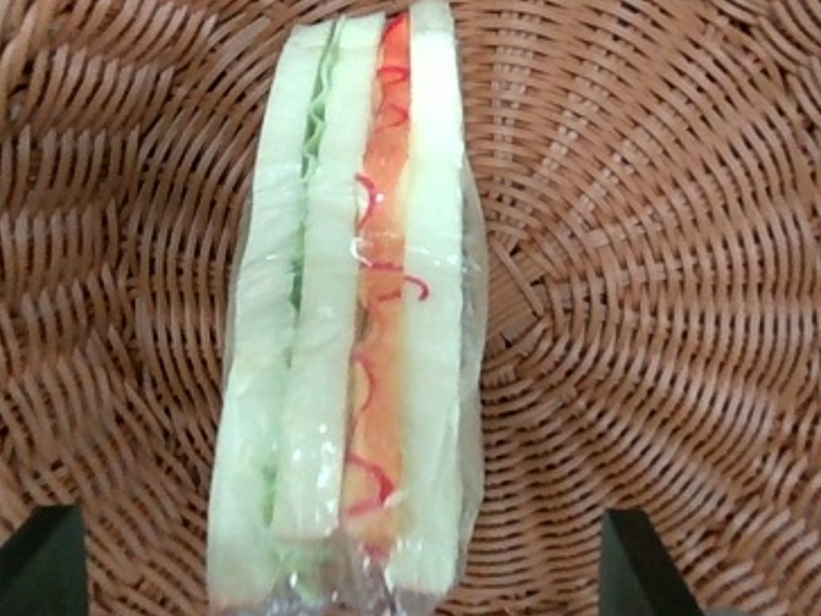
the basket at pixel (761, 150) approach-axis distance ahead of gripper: 10.2 cm
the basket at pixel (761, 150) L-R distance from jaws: Right by 11.4 cm
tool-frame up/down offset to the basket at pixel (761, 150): Up by 6.3 cm
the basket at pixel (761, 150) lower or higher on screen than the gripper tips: Higher
